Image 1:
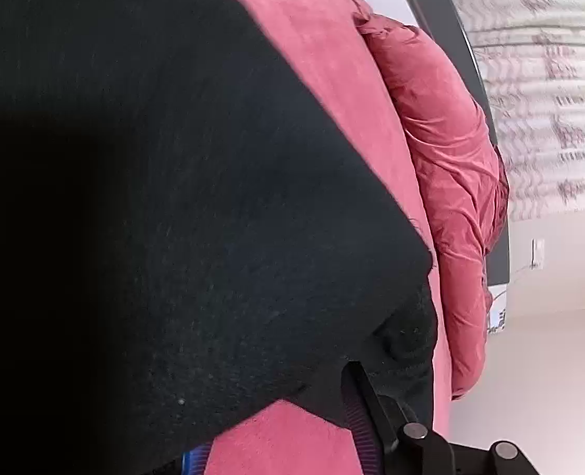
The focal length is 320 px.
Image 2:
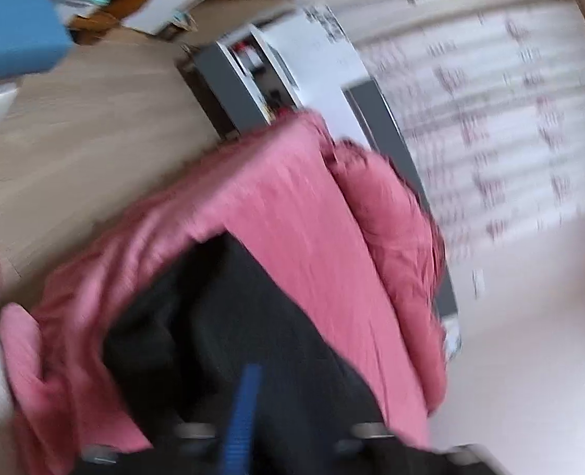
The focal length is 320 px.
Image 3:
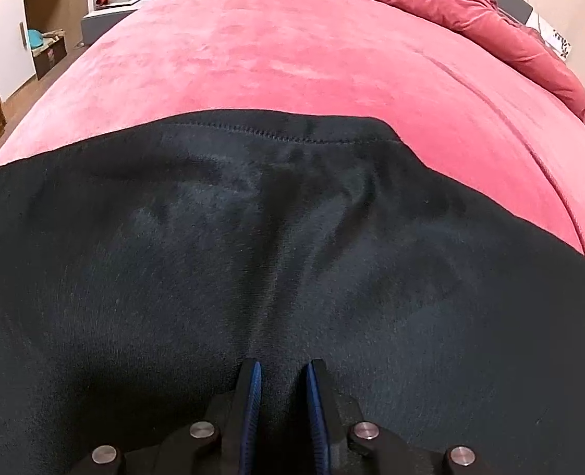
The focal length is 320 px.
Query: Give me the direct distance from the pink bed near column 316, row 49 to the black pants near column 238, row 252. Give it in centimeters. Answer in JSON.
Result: {"answer_cm": 31.9}
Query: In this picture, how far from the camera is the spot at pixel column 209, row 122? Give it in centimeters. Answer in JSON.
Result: {"answer_cm": 18.9}
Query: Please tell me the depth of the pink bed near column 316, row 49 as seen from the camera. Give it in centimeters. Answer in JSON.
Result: {"answer_cm": 34.8}
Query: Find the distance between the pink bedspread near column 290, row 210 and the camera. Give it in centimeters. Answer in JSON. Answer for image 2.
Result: {"answer_cm": 59.1}
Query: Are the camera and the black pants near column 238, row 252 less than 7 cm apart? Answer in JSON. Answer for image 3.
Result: {"answer": false}
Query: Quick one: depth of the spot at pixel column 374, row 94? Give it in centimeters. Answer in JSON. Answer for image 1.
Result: {"answer_cm": 56.6}
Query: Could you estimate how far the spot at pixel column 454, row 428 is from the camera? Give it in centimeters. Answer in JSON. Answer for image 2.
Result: {"answer_cm": 193.0}
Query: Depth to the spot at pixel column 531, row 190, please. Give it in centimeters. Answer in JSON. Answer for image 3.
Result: {"answer_cm": 27.7}
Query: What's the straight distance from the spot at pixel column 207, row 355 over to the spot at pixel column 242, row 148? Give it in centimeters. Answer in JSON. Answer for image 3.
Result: {"answer_cm": 11.9}
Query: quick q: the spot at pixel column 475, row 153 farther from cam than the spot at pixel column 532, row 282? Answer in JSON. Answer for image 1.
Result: {"answer": false}
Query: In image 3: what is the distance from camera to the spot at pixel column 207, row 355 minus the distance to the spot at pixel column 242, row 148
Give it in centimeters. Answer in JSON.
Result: {"answer_cm": -6.7}
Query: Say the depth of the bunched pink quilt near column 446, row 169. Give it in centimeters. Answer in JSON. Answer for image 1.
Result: {"answer_cm": 88.7}
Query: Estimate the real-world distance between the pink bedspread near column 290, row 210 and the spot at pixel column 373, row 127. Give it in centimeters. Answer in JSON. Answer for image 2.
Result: {"answer_cm": 147.7}
